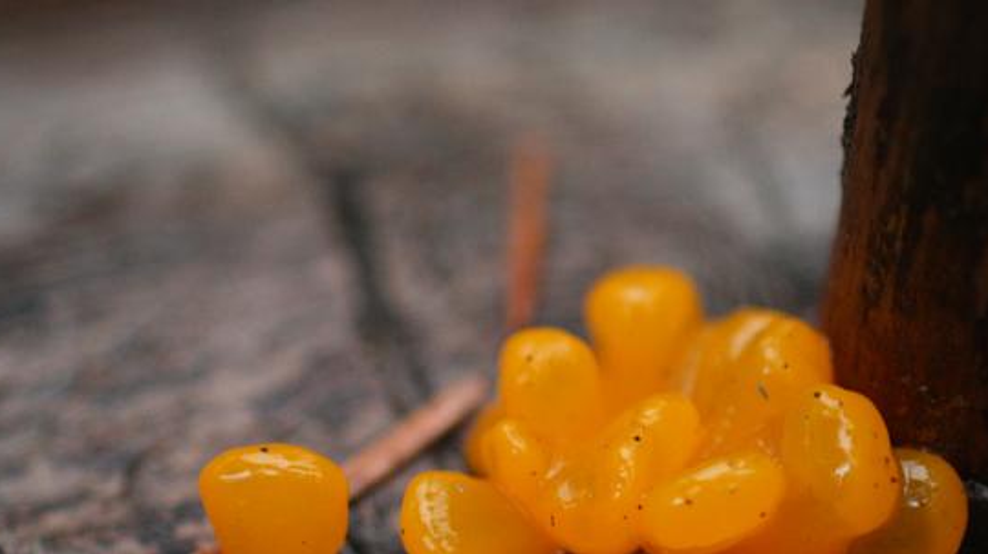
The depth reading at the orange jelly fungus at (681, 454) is 7 cm.
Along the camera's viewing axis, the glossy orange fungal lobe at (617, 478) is 7 cm out.
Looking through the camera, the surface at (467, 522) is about 7 cm away.
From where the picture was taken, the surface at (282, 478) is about 7 cm away.
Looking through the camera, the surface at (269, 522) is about 7 cm away.
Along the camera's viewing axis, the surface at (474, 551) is 7 cm out.
